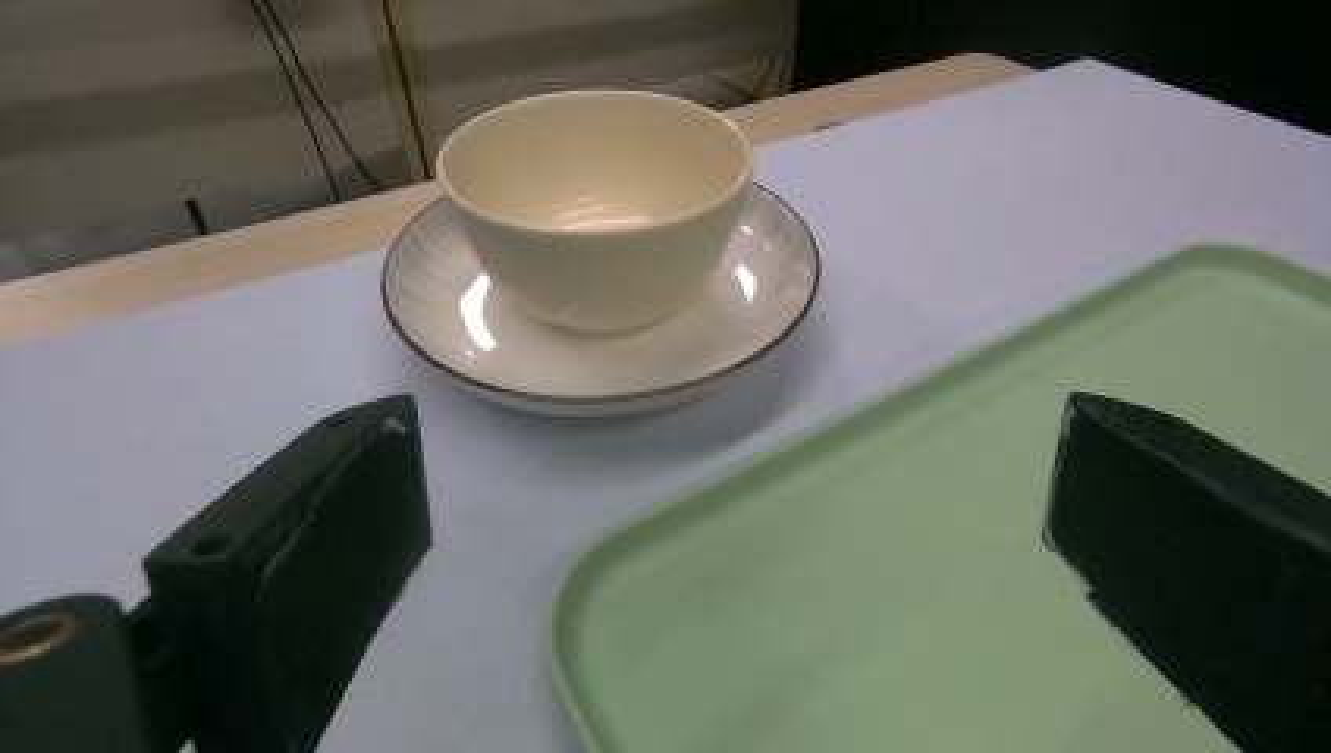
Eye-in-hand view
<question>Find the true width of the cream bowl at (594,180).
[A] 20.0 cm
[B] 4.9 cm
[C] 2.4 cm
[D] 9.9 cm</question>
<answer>[D] 9.9 cm</answer>
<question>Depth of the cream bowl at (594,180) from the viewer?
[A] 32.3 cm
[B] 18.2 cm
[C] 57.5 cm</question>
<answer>[A] 32.3 cm</answer>
